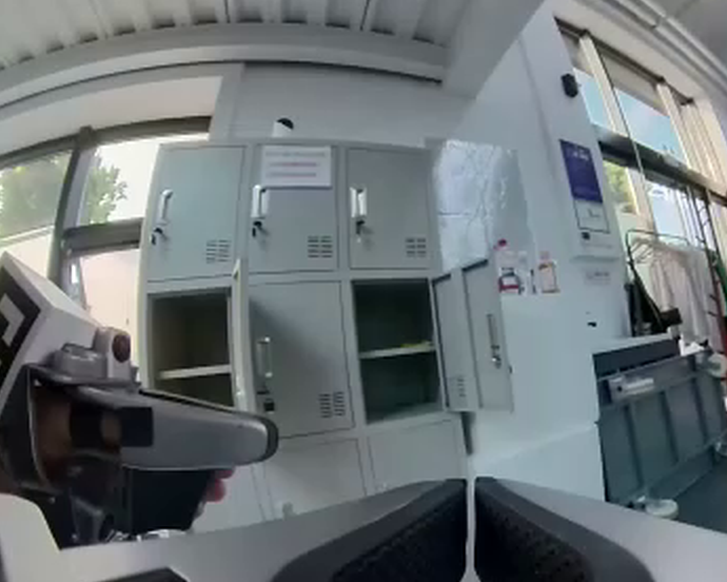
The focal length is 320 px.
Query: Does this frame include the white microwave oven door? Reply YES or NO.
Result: NO
Query: Range to point (656, 214)? Tell me briefly.
Result: Its depth is about 89.5 in.
